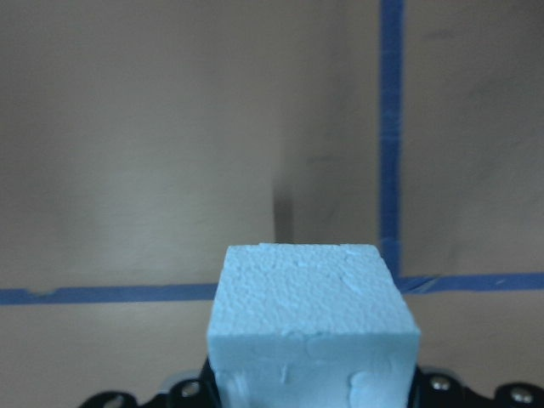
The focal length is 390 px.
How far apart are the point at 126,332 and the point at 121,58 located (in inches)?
5.49

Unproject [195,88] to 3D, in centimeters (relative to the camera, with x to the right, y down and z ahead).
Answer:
(-3.6, -4.9, 17.0)

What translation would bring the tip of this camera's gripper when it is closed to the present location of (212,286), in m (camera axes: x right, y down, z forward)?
(-0.044, -0.016, 0.041)

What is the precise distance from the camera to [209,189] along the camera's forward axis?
18.4cm

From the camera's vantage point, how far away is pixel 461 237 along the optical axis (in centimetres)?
18.8

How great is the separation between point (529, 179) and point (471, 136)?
0.036m

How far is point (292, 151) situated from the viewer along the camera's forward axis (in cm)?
17.8

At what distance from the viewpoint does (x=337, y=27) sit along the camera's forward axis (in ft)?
0.528

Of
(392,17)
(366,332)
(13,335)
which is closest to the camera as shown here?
(366,332)

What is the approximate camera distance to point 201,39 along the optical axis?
6.45 inches

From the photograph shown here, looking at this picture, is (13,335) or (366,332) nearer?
(366,332)

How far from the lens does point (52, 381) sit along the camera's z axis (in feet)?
0.731

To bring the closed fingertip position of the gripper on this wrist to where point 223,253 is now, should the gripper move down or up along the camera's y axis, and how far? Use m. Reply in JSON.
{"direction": "up", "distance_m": 0.034}

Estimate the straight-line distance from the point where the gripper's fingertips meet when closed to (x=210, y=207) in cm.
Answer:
7.6

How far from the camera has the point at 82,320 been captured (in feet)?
0.686

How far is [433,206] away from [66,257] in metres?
0.182

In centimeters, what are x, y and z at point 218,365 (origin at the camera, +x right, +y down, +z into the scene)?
(-1.5, 4.2, 10.1)

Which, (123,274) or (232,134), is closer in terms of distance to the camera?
(232,134)

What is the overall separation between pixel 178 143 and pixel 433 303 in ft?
0.486

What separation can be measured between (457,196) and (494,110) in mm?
41

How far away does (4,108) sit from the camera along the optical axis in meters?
0.175

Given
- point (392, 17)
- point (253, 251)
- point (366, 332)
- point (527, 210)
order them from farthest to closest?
point (527, 210) → point (392, 17) → point (253, 251) → point (366, 332)

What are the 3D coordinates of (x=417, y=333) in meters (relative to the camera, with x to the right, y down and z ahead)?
(0.035, 0.033, 0.098)

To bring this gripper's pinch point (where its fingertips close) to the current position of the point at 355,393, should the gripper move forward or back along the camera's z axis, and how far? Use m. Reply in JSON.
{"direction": "back", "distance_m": 0.054}

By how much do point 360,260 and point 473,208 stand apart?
0.086m

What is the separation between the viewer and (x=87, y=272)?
200mm

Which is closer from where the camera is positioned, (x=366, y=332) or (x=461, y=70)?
(x=366, y=332)
